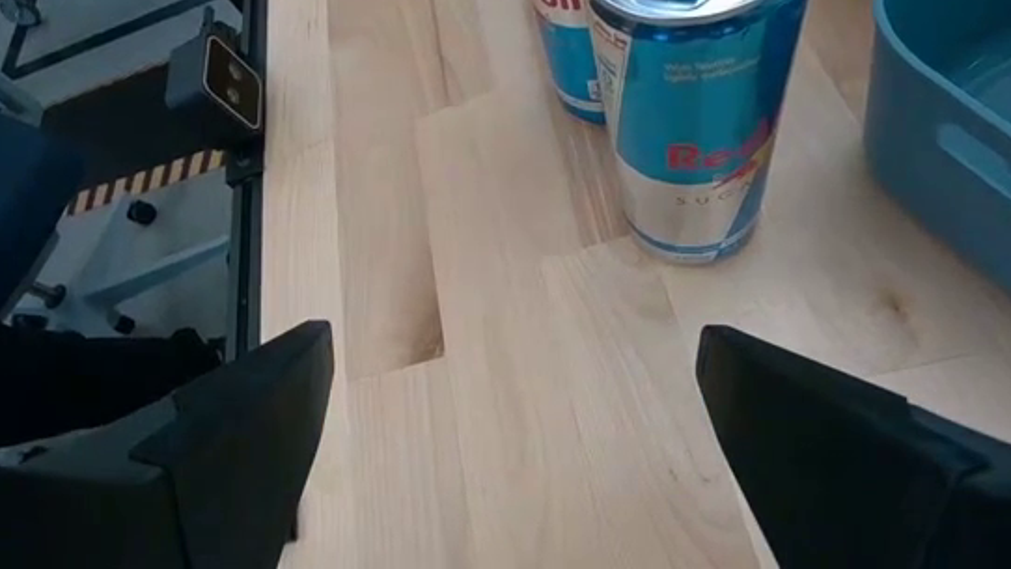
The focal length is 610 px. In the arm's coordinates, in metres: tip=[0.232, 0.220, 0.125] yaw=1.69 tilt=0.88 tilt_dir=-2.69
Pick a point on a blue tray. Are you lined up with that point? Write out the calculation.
Blue tray: at (946, 166)
Where the gripper would land if lowered vertically: (623, 439)
Offset right in the picture ≈ 0.109 m
Offset up in the picture ≈ 0.068 m
Picture right, in the arm's axes = (cos(yaw), sin(yaw)) = (cos(1.69), sin(1.69)) = (-0.119, 0.993)
Picture up, in the arm's axes = (-sin(yaw), cos(yaw)) = (-0.993, -0.119)
Move = offset right × picture right + offset up × picture up = 0.109 × (-0.119, 0.993) + 0.068 × (-0.993, -0.119) = (-0.080, 0.100) m
Goal = tip + move = (0.232, 0.220) + (-0.080, 0.100) = (0.152, 0.320) m
Length of the move = √((-0.080)² + 0.100²) = 0.128 m
Lined up (within 0.02 m)? 0.128 ≥ 0.02, so no
